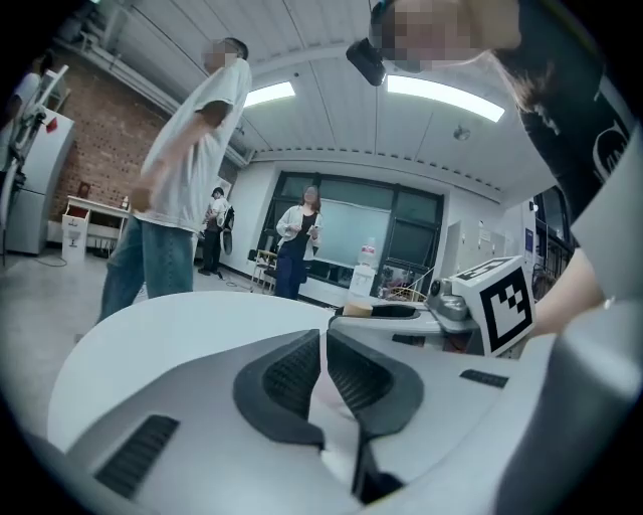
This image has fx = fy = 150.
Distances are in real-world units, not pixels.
Input: how far apart the point at [280, 174] and the point at [262, 134]
Output: ~1.00 metres
Input: I'd like the distance from the camera to the point at [242, 213].
Output: About 3.05 metres from the camera.
Input: Let me check the distance from the point at [444, 273] to the point at [242, 213].
Output: 3.94 metres
Input: Tell me the distance from the viewpoint to the point at [245, 274].
Output: Somewhere near 2.88 metres.
Input: Which one's nearer, the point at [444, 273] or the point at [262, 134]?
Output: The point at [444, 273].
Input: What depth would a depth sensor at the camera report for the point at [295, 159]?
Output: Close to 2.77 metres.
Input: Tell me the distance from the viewpoint to the point at [232, 179].
Output: Somewhere near 3.12 metres.
